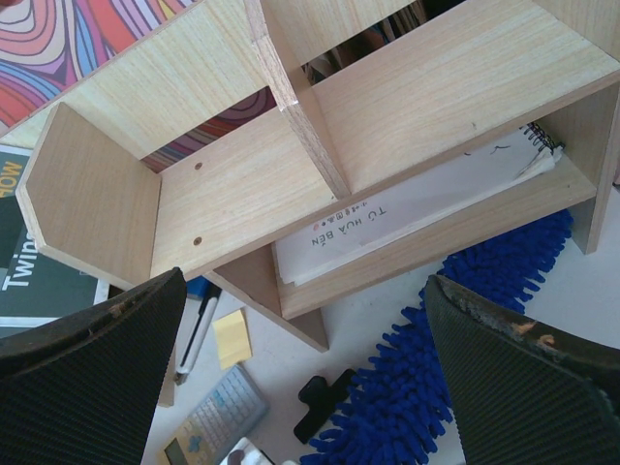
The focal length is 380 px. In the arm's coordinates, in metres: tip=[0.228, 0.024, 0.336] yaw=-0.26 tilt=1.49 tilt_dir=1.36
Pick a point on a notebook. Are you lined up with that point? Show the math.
Notebook: at (524, 154)
Going straight down, the gripper lands at: (434, 402)
Gap right in the image ≈ 0.126 m
Gap up in the image ≈ 0.191 m
Image right, in the arm's axes = (cos(yaw), sin(yaw)) = (cos(-0.26), sin(-0.26)) = (0.966, -0.257)
Image up, in the arm's axes = (-sin(yaw), cos(yaw)) = (0.257, 0.966)
Move = gap right · image right + gap up · image up = 0.126 · (0.966, -0.257) + 0.191 · (0.257, 0.966) = (0.171, 0.152) m
Goal = tip + move = (0.228, 0.024) + (0.171, 0.152) = (0.399, 0.176) m
Distance to move = √(0.171² + 0.152²) = 0.229 m
Lined up (within 0.02 m)? 0.229 ≥ 0.02, so no
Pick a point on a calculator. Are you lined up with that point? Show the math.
Calculator: at (233, 407)
Going straight down, the gripper lands at: (434, 402)
Gap right in the image ≈ -0.261 m
Gap up in the image ≈ 0.025 m
Image right, in the arm's axes = (cos(yaw), sin(yaw)) = (cos(-0.26), sin(-0.26)) = (0.966, -0.257)
Image up, in the arm's axes = (-sin(yaw), cos(yaw)) = (0.257, 0.966)
Move = gap right · image right + gap up · image up = -0.261 · (0.966, -0.257) + 0.025 · (0.257, 0.966) = (-0.246, 0.091) m
Goal = tip + move = (0.228, 0.024) + (-0.246, 0.091) = (-0.018, 0.115) m
Distance to move = √((-0.246)² + 0.091²) = 0.262 m
Lined up (within 0.02 m)? 0.262 ≥ 0.02, so no
